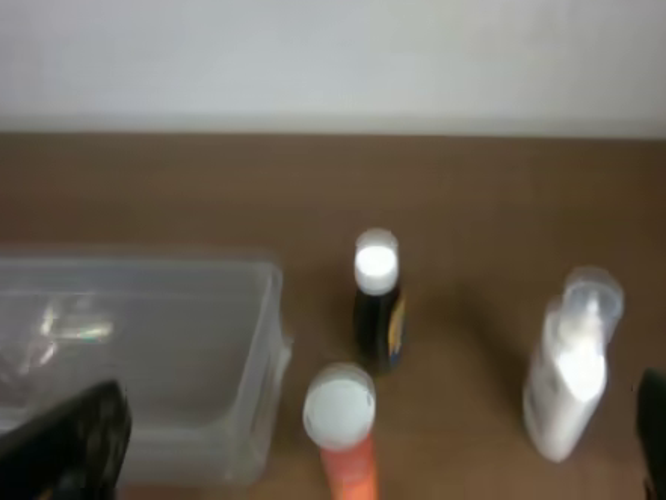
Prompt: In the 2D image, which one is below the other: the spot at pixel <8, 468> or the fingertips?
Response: In the 2D image, the spot at pixel <8, 468> is below the fingertips.

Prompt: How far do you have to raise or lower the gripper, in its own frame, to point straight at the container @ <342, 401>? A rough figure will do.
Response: 10 centimeters down.

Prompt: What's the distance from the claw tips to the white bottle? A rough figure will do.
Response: Approximately 22 centimeters.

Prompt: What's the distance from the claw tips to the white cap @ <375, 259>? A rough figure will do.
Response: Approximately 24 centimeters.

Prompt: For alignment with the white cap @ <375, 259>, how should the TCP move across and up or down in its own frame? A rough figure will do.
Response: 1 centimeter right / 9 centimeters down.

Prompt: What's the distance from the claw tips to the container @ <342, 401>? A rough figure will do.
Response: Approximately 15 centimeters.

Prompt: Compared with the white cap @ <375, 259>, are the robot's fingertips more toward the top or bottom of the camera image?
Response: The robot's fingertips are closer to the bottom edge than the white cap @ <375, 259>.

